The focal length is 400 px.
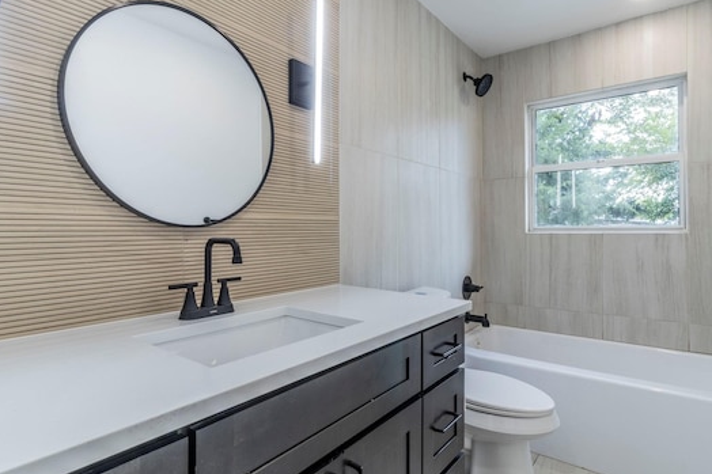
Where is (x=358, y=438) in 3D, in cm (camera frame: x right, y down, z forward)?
(1, 45, 89)

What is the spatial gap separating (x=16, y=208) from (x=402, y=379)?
38.7 inches

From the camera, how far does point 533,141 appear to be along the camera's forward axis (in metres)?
2.94

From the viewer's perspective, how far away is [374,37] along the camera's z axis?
197 cm

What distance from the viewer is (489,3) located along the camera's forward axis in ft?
7.61

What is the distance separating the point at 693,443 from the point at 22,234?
8.35 feet

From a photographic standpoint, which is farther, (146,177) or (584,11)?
(584,11)

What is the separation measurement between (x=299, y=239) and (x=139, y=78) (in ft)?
2.45

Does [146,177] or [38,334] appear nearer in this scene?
[38,334]

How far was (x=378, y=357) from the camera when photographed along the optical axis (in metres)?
0.95

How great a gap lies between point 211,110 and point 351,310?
2.56 ft

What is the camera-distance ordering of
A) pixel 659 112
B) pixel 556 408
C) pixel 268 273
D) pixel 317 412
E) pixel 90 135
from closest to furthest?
pixel 317 412, pixel 90 135, pixel 268 273, pixel 556 408, pixel 659 112

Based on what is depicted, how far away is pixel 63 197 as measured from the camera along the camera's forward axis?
0.97 meters

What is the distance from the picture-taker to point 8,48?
34.7 inches

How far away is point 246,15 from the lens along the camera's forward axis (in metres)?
1.38

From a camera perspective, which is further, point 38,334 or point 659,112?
point 659,112

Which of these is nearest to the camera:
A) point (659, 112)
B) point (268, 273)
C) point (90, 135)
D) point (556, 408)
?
point (90, 135)

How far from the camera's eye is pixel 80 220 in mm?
997

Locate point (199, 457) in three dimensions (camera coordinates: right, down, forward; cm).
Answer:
(-23, 32, 59)

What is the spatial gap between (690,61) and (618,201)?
0.89 meters

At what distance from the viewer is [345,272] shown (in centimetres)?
178

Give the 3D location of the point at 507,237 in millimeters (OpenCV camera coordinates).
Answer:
(1145, -1, 2974)

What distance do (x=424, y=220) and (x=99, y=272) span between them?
5.57 ft
